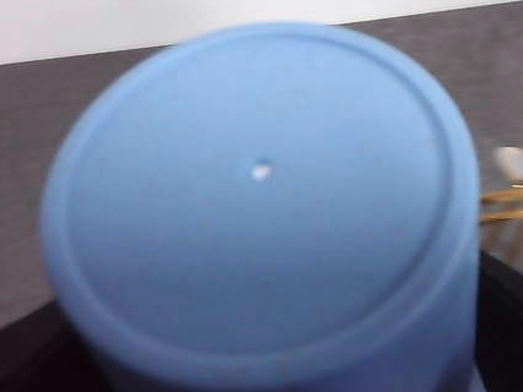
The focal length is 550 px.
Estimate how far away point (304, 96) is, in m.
0.086
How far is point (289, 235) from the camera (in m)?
0.073
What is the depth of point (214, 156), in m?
0.081
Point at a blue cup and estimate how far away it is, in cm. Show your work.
Pixel: (261, 202)
Opposite edges: (42, 232), (477, 232)
Size in the image = 477 - 42 = 435 px
Real size ~ 5.9 cm
Distance = focal length * real size / size in the image = 550 * 5.9 / 435 = 7.5 cm
